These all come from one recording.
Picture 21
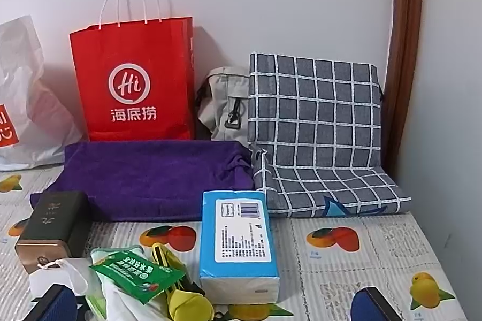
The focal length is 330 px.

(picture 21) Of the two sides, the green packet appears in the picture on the left.
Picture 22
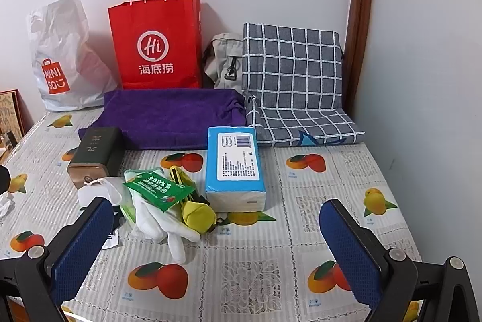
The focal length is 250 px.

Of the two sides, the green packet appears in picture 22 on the left.
